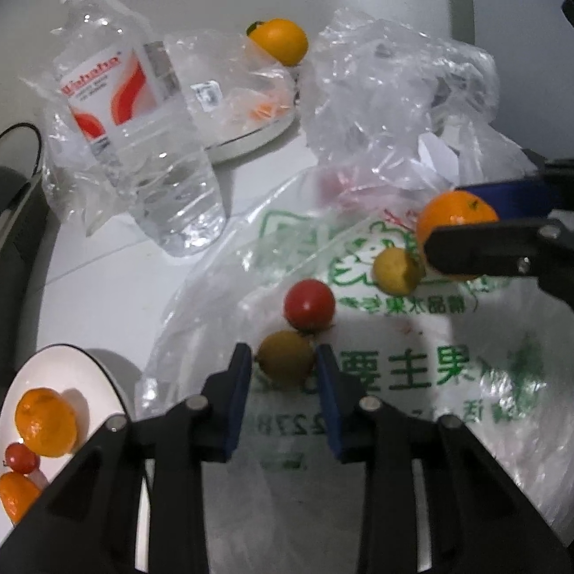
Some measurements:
gripper aperture needed for the small yellow-brown fruit near 285,359?

~2.7cm

Could you tell me the width of the red cherry tomato near 309,304?

~2.6cm

Please give distance of the small yellow-brown fruit near 285,359 from the white plate near 58,368.

~15.3cm

